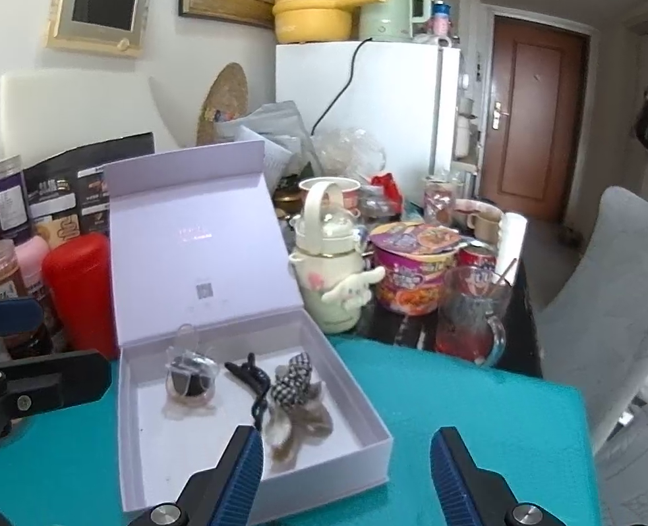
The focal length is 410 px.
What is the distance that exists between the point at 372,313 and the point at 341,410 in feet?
0.732

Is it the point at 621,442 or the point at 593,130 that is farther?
the point at 593,130

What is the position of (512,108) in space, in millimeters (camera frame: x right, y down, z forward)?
(1691, -1489, 3290)

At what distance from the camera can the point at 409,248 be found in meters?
0.552

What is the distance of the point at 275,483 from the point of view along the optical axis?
26.4 centimetres

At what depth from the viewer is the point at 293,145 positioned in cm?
68.3

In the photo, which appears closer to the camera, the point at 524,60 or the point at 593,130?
the point at 593,130

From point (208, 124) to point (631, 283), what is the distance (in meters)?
0.858

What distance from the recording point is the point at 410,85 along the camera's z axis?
97.6 centimetres

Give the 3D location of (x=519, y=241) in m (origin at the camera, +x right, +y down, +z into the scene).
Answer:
(0.327, -0.045, 0.633)

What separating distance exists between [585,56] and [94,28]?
12.484 ft

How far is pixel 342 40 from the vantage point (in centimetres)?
101.5

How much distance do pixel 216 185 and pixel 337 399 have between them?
33.2cm

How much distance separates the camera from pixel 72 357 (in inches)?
4.49

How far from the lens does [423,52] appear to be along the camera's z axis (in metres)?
0.933

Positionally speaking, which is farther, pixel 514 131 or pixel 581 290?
pixel 514 131

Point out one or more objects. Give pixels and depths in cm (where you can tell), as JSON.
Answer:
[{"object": "clear hair clip", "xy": [190, 380]}, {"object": "pale lilac box", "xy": [170, 459], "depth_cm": 33.1}, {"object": "checkered bow clip", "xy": [293, 382], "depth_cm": 33.8}]

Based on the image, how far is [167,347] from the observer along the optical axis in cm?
42.6
